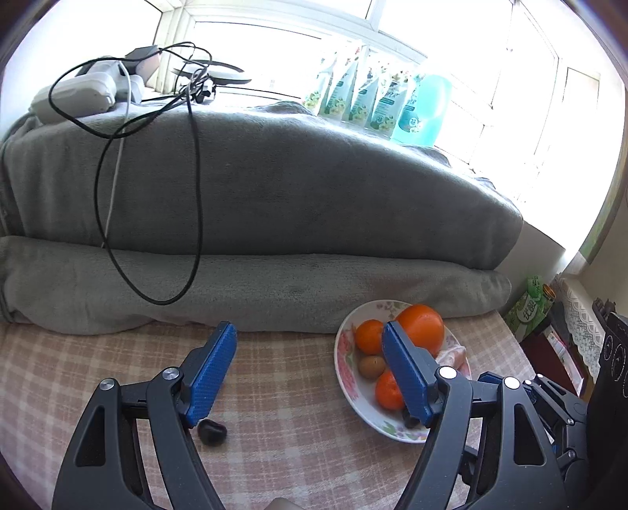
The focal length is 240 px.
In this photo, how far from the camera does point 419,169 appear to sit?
0.728 ft

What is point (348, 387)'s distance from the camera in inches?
7.47

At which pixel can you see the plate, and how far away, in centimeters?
(345,377), 20.0 centimeters

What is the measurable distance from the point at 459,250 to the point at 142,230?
409 mm

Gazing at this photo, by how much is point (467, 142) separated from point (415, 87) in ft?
2.84

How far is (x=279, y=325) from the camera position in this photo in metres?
0.24

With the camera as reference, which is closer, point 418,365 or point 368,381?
point 418,365

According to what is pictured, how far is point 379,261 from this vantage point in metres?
0.28

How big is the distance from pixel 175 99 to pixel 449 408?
0.25m

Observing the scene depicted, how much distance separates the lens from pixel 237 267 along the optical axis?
21.6cm

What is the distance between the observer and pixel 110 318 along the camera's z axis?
0.572ft

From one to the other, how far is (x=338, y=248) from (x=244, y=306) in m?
0.12

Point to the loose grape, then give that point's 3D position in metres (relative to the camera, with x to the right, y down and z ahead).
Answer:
(212, 430), at (-0.075, 0.132, 0.141)

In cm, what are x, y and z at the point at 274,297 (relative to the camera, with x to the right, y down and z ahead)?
(-3.2, 3.4, 21.8)

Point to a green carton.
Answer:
(526, 314)

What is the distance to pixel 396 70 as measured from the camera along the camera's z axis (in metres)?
0.46

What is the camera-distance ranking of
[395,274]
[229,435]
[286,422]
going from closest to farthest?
1. [229,435]
2. [286,422]
3. [395,274]

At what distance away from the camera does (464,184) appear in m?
0.25

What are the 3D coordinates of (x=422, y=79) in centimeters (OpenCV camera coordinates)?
(29.0, -46.8, 43.9)

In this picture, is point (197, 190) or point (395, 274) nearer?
point (197, 190)
